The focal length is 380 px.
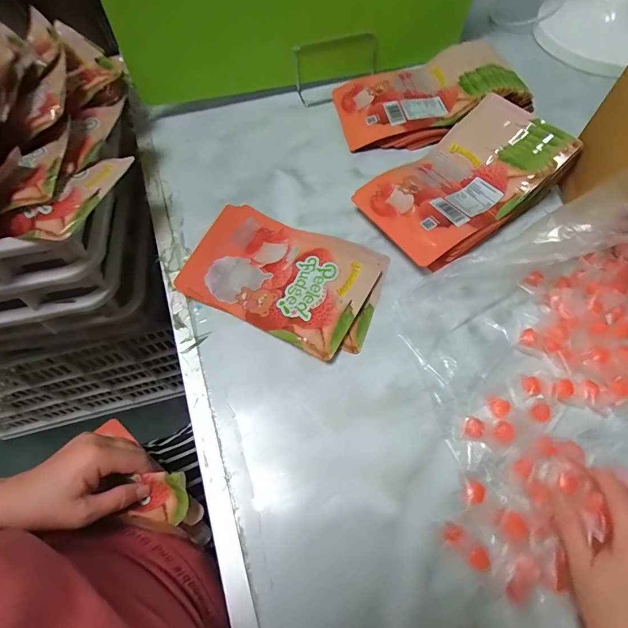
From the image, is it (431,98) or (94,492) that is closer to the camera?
(94,492)

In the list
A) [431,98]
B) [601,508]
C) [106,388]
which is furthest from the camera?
[106,388]

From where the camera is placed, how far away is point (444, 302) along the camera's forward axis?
19.36 inches

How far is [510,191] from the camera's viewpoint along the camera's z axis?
517mm

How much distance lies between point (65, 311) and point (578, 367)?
26.61 inches

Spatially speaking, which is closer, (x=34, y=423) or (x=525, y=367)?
(x=525, y=367)

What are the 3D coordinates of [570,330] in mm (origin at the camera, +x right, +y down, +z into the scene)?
(304, 20, 449)

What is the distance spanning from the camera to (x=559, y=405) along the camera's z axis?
16.88 inches

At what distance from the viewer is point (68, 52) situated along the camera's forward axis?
1.824 ft

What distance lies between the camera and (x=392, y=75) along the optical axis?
663mm

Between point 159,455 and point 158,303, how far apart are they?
0.997 feet

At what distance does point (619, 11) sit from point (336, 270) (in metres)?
0.749

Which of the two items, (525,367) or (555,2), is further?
(555,2)

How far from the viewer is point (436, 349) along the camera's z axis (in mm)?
462

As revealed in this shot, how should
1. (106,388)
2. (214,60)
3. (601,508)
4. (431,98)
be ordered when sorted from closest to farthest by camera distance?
1. (601,508)
2. (431,98)
3. (214,60)
4. (106,388)

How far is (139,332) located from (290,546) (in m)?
0.509

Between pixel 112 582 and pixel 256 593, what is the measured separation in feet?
0.433

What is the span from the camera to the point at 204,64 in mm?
730

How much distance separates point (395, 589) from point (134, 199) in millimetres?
675

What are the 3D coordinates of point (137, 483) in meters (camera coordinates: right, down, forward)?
(-0.180, 0.173, 0.384)

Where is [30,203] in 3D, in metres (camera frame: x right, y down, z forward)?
(-0.333, -0.131, 0.437)

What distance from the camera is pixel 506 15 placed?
0.797m

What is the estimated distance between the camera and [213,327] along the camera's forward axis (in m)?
0.488
